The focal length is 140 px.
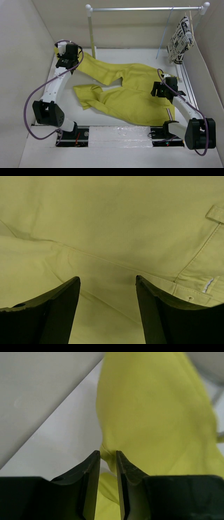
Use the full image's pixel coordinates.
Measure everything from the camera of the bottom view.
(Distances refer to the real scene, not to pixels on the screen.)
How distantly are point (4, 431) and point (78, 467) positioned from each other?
1.123ft

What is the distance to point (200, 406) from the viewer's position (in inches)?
12.65

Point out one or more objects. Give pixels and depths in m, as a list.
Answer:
- trousers (150,411): 0.273 m

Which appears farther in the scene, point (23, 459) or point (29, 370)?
point (23, 459)

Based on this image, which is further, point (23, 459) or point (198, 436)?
point (23, 459)

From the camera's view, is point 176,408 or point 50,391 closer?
point 176,408

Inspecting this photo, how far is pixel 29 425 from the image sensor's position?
0.39m

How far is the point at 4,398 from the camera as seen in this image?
0.907 feet

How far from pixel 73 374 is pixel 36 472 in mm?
298

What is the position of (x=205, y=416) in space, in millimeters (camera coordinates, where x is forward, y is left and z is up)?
(330, -224, 53)

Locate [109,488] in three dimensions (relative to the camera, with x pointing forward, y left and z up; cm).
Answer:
(34.1, 0.9, -12.6)

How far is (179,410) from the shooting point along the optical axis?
1.008ft

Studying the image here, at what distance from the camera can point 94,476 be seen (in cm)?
11.1

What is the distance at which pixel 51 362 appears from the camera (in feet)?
1.00

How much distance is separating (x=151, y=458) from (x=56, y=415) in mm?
296

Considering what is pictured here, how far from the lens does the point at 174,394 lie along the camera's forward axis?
29.6 centimetres

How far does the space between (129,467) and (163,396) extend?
0.788ft

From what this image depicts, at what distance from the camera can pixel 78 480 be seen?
0.07 meters
